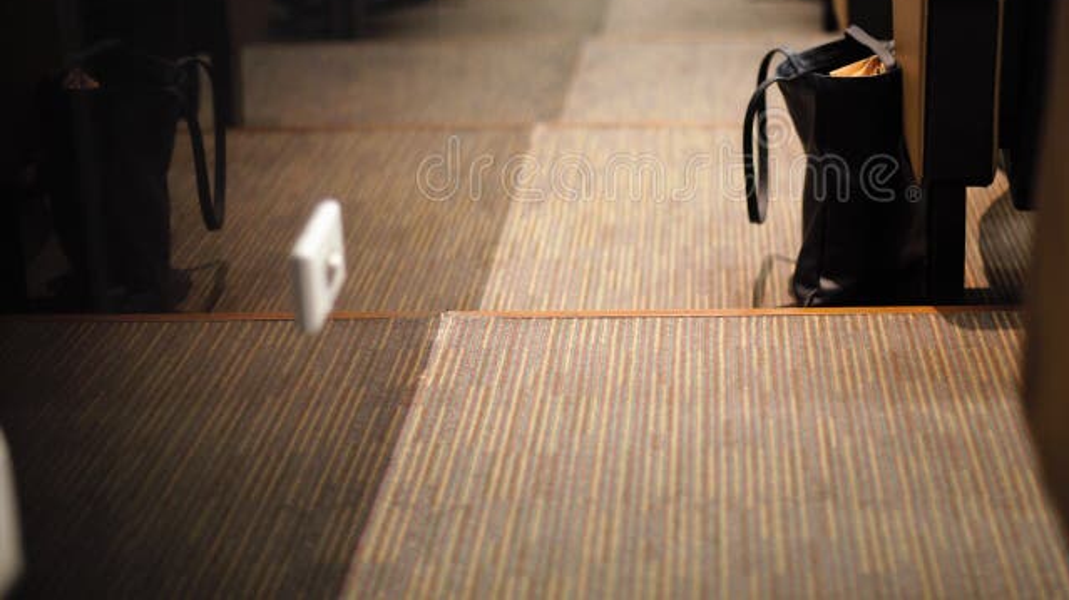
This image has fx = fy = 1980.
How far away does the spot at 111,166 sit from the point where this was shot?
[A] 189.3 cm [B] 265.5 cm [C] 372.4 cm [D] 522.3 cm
B
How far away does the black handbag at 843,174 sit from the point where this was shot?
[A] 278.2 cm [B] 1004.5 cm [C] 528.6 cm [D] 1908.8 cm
A
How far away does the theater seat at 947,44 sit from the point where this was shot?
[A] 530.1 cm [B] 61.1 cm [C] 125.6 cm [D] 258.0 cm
D
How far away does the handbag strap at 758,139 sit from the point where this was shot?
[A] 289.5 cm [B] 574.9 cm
A
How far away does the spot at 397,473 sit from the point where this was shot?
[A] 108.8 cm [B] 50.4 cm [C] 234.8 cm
C
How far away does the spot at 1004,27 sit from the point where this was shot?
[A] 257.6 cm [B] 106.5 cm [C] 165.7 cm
A
